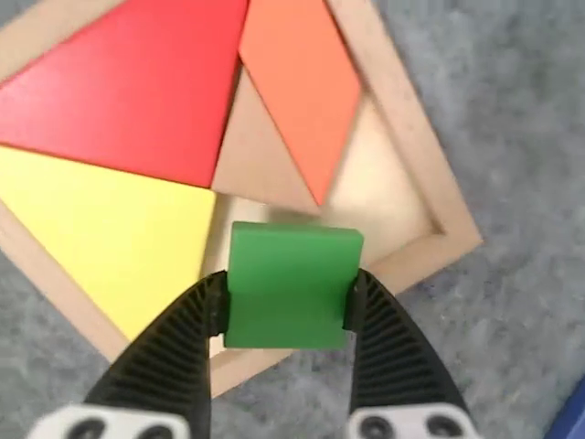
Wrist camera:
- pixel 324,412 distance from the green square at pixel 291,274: 79 millimeters
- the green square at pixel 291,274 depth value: 109 millimeters
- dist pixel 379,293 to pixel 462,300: 59 millimeters
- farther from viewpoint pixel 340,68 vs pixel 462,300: pixel 462,300
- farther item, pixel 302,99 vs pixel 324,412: pixel 324,412
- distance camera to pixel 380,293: 109 millimeters
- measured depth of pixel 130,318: 128 millimeters
